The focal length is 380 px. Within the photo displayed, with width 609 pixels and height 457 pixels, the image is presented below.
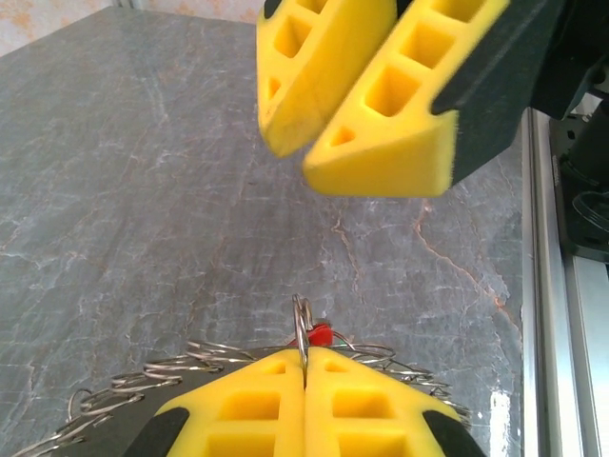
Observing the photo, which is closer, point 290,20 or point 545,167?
point 290,20

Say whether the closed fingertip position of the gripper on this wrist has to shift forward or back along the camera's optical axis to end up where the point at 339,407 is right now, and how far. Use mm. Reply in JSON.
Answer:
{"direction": "back", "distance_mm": 21}

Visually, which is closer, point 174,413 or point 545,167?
point 174,413

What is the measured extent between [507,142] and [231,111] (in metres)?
0.362

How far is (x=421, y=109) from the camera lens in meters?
0.081

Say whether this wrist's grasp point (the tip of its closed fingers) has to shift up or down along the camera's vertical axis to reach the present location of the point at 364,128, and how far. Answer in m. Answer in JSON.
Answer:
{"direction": "up", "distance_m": 0.059}

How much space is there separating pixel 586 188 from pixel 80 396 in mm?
403

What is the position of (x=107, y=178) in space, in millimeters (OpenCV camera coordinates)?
(-182, -48, 351)

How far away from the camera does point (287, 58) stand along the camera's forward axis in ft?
0.335

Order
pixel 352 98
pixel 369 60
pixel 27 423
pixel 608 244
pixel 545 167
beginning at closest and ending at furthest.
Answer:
1. pixel 352 98
2. pixel 369 60
3. pixel 27 423
4. pixel 608 244
5. pixel 545 167

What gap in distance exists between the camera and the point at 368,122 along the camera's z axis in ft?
0.288

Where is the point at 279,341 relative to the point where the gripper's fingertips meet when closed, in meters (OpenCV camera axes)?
(-0.014, 0.037, 0.146)

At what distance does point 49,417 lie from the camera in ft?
0.692

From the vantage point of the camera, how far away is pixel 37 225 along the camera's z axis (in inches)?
12.28

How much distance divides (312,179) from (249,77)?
0.429m

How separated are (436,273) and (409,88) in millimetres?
210

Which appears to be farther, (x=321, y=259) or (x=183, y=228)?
(x=183, y=228)

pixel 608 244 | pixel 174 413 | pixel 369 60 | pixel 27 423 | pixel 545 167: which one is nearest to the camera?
pixel 174 413

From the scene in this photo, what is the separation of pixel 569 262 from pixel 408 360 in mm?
154

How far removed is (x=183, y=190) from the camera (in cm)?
33.7

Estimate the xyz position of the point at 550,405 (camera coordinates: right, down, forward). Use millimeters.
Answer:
(144, 101, 213)

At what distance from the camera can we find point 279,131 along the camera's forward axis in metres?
0.108

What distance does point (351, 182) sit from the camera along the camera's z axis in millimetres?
98

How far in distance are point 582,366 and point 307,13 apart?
0.837ft

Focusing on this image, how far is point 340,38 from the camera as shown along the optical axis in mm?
102

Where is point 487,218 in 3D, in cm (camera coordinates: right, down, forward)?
(15.5, -0.9, 30.7)

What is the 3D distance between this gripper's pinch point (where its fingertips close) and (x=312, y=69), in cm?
7.9
